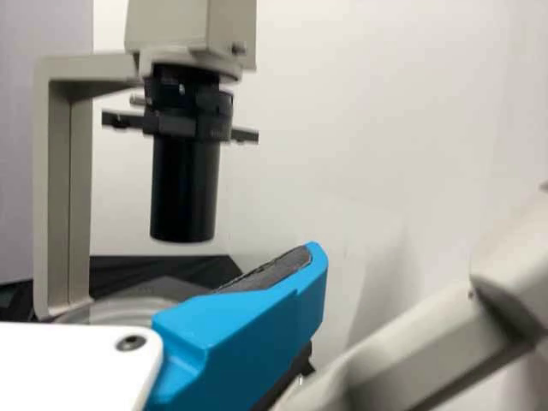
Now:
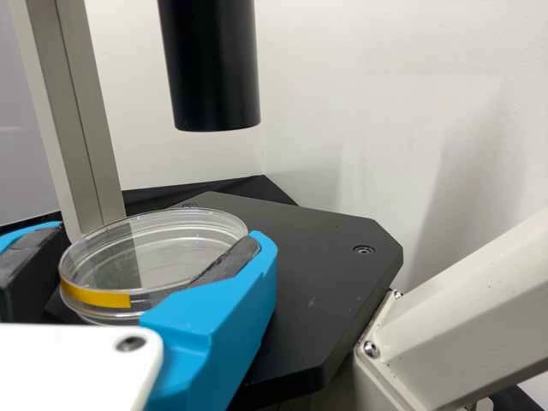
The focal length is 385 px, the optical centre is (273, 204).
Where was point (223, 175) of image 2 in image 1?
[188, 252]
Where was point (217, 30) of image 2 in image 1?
[191, 178]
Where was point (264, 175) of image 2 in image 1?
[227, 256]
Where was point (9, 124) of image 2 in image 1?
[8, 199]
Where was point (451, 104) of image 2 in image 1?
[375, 230]
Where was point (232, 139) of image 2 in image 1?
hidden
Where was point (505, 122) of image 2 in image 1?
[408, 252]
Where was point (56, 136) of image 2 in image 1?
[51, 221]
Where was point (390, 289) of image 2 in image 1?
[294, 379]
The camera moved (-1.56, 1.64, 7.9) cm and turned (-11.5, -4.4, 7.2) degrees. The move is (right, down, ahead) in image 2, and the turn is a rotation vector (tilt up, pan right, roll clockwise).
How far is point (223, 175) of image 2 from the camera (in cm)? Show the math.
Same point in image 1: (188, 252)
Lens distortion: small
Corrected for the turn = (188, 252) rotated by (11.5, 4.4, -7.2) degrees = (221, 183)
Disparity in y = 183 - 175 = 8 px, too small to triangulate
Estimated depth ~ 118.0 cm
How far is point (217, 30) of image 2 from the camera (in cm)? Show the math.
Same point in image 1: (191, 178)
Lens distortion: small
Corrected for the turn = (191, 178) rotated by (11.5, 4.4, -7.2) degrees = (212, 108)
Disparity in y = 108 - 30 = 78 px
Pixels from centre = 108 - 204 = -96 px
Depth = (focal length * move down - pixels from centre * move ahead) / disparity = (385 * 1.64 - (-96) * 7.9) / 78 = (631.4 - (-758.4)) / 78 = 1389.8 / 78 = 17.8 cm
